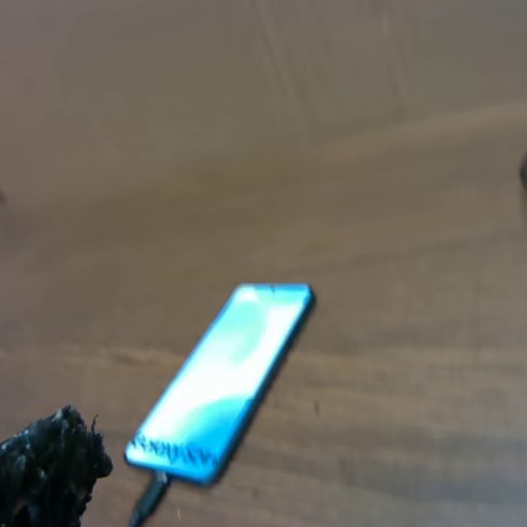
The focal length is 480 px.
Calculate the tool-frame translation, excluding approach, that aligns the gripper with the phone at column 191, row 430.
0.088 meters to the left, 0.146 meters down
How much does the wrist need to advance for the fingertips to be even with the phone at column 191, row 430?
0.151 meters
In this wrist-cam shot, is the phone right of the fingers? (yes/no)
no
